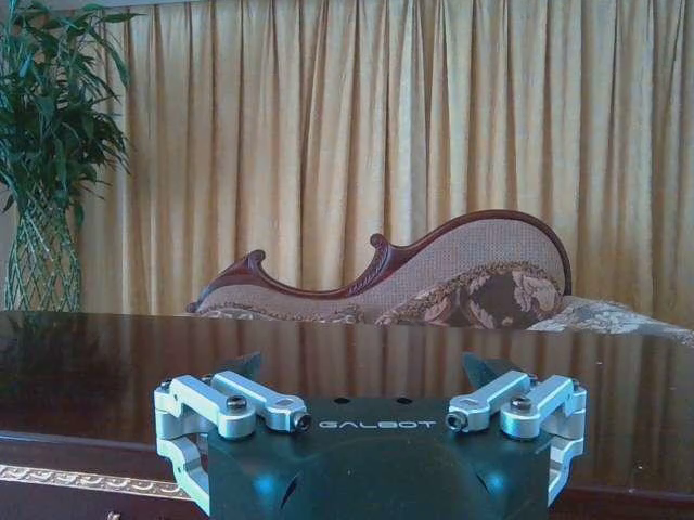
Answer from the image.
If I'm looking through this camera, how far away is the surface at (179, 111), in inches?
100.0

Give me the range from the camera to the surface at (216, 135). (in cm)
252.3

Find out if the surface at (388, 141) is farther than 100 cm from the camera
yes

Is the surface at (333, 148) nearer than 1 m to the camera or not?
no

